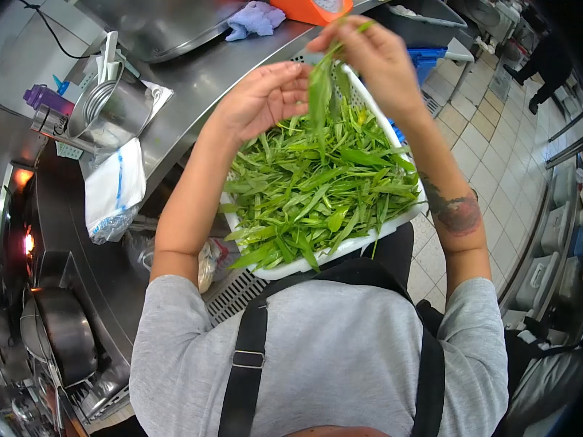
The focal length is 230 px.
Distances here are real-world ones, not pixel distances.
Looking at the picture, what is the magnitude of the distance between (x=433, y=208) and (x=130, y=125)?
565mm

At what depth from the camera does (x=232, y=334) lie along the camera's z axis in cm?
19.9

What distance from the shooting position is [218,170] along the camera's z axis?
0.859ft

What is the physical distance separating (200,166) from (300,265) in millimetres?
219

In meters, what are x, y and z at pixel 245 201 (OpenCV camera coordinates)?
(-0.084, -0.032, 0.408)

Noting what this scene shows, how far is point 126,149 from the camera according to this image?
35.7 cm

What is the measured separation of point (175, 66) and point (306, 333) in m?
0.680

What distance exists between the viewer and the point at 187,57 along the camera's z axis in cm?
42.5

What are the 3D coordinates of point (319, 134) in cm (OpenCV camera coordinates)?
(3.1, -8.9, 22.5)

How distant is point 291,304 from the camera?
0.251 m

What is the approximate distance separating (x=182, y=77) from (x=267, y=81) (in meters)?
0.475

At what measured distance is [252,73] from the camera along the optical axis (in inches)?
8.54

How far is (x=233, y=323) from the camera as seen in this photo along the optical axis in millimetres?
222

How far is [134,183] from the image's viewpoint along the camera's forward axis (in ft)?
1.118

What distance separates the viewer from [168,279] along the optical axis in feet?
0.796

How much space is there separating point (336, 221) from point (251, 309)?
7.04 inches

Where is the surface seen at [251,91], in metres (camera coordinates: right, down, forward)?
(-0.038, -0.132, 0.203)

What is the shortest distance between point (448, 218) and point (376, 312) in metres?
0.151
